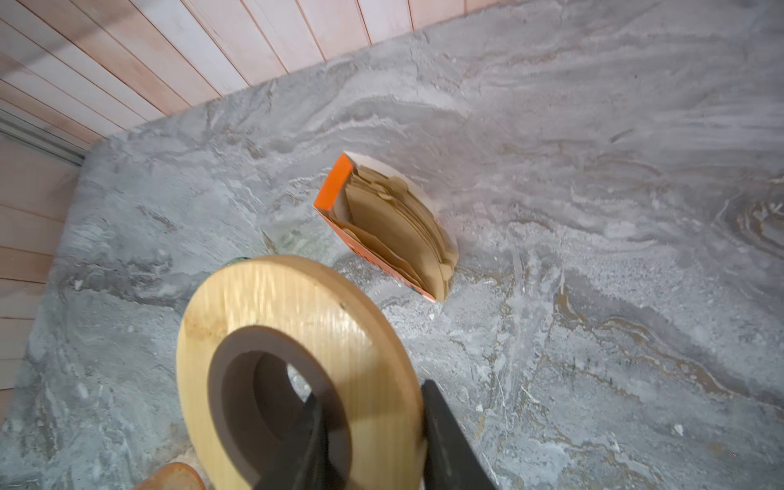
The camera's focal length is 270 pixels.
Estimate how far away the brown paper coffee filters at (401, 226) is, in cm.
24.2
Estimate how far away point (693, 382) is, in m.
0.21
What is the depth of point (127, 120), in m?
0.55
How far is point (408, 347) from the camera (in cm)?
28.6
